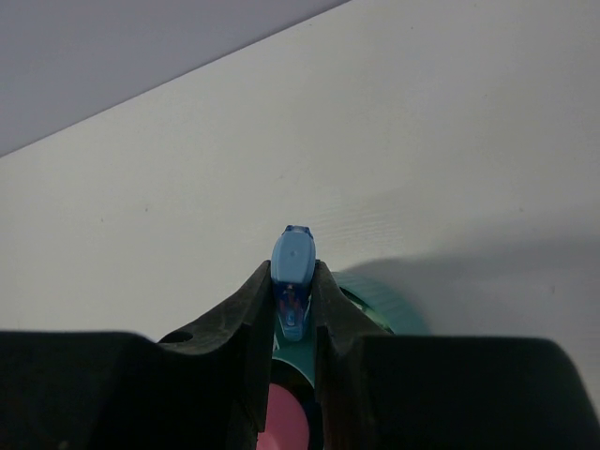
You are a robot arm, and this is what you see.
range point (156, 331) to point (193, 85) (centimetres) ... 27.4
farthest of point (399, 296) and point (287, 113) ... point (287, 113)
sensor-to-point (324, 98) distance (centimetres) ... 33.0
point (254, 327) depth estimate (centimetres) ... 8.6
